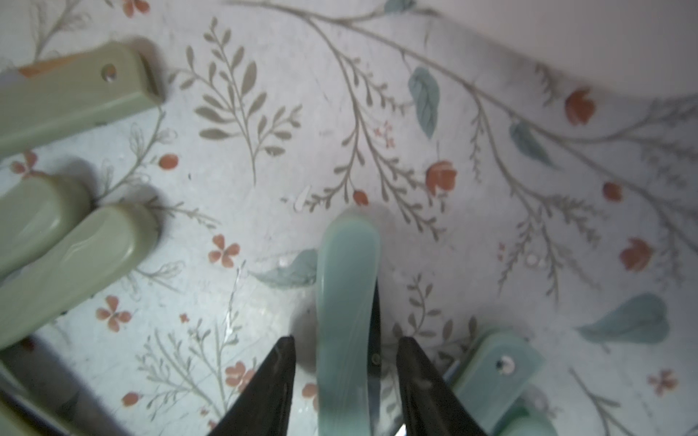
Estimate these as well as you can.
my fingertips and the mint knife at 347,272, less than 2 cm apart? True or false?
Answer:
false
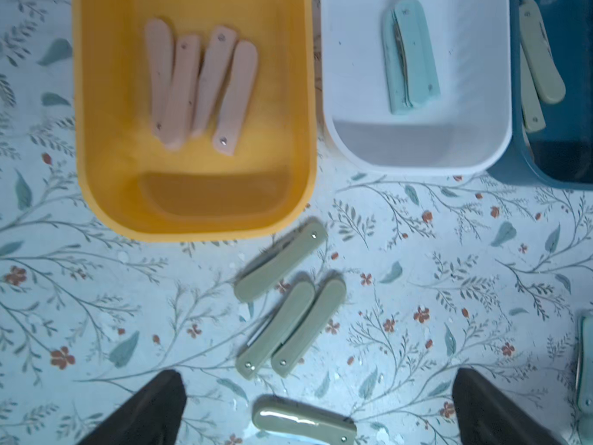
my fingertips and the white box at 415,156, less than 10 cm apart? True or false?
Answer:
false
